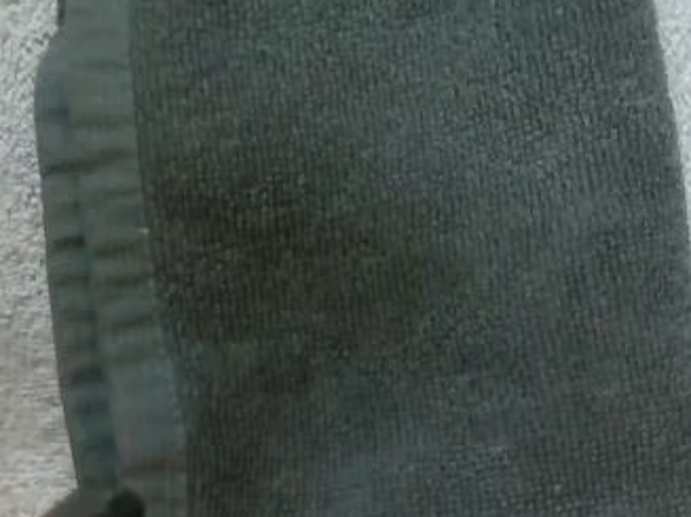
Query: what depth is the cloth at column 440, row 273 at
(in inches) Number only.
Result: 11.6
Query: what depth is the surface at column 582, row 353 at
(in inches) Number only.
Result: 11.4
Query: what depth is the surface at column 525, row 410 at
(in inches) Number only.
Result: 11.4
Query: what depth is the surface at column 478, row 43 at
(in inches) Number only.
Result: 11.6
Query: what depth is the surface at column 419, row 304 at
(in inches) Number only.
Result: 11.6
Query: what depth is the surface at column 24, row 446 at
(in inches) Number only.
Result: 12.6
